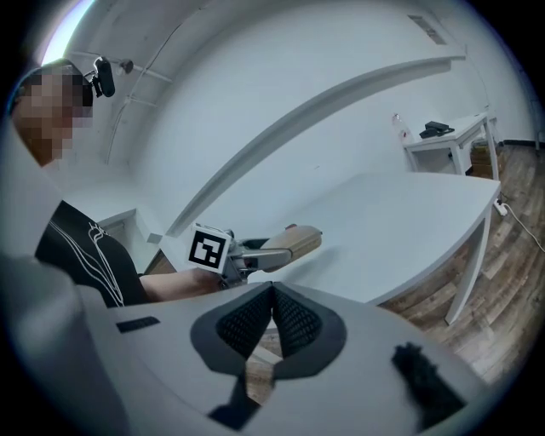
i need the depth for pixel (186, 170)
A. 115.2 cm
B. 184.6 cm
A.

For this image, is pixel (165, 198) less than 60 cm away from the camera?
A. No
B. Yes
A.

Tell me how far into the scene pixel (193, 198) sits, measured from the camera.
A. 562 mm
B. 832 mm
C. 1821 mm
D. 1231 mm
D.

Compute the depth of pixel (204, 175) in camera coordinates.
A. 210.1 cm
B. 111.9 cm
B.

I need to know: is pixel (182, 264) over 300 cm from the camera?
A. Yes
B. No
B.

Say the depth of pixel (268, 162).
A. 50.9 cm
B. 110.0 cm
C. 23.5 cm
B.

